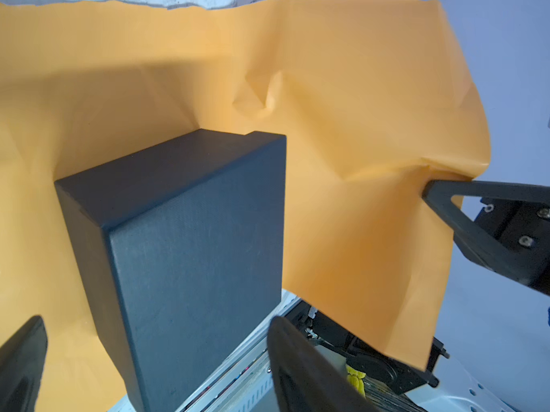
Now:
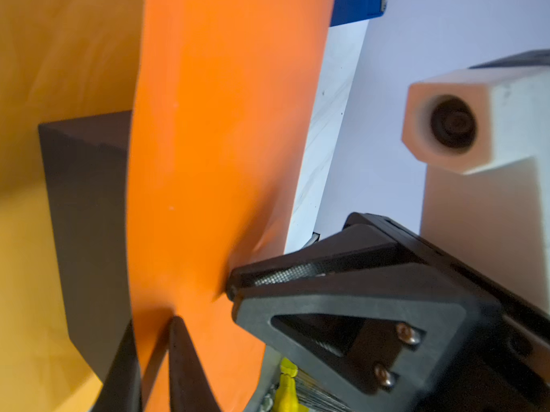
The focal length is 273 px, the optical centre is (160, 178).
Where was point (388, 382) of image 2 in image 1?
moved
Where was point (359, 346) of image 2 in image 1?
moved
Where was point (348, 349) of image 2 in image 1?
moved
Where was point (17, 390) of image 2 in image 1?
[54, 386]
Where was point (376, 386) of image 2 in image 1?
moved
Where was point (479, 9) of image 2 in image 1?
out of view
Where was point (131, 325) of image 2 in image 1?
moved
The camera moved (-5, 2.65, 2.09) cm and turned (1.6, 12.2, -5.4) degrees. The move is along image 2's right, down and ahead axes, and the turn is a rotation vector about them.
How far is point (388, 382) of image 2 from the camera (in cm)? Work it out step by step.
Match in image 1: it moved, so can't triangulate
Depth ≈ 11.0 cm
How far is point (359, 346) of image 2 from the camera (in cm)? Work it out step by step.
Match in image 1: it moved, so can't triangulate
Depth ≈ 12.1 cm
